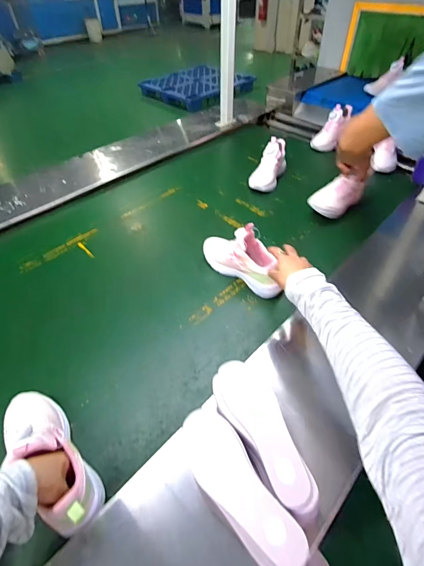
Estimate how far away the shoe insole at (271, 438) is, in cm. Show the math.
Edges: (221, 365), (316, 508)
Actual span across the view ≈ 26.5 cm
Apparent span = √((316 - 221)² + (508 - 365)²) = 172 px
Focal length ≈ 320 px
Depth = focal length · actual span / apparent span = 320 · 26.5 / 172 = 49.3 cm
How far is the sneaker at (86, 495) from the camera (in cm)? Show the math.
Edges: (10, 400), (90, 522)
Actual span across the view ≈ 21.2 cm
Apparent span = √((90 - 10)² + (522 - 400)²) = 146 px
Depth = focal length · actual span / apparent span = 320 · 21.2 / 146 = 46.5 cm
